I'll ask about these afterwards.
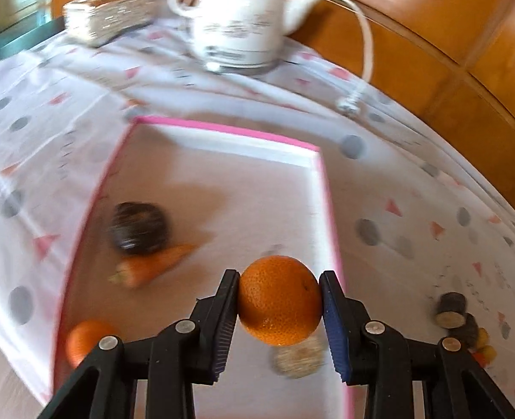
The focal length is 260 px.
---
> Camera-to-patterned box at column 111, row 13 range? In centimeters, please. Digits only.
32.6
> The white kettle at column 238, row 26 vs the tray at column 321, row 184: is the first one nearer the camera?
No.
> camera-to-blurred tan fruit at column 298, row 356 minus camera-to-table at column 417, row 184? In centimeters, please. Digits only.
-16.7
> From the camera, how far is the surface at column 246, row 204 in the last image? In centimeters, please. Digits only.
23.1
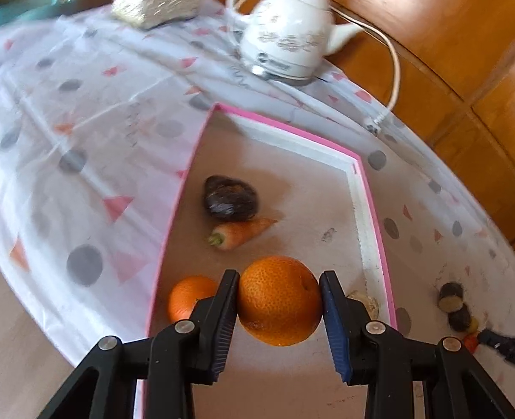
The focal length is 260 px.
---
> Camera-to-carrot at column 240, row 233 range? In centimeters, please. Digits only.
19.7
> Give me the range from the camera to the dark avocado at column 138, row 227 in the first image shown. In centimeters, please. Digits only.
16.5
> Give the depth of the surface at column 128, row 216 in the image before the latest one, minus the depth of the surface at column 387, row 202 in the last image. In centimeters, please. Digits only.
-15.7
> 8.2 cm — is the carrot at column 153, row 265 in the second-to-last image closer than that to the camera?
No.
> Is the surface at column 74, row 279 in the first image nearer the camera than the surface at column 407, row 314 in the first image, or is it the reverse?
surface at column 74, row 279 in the first image
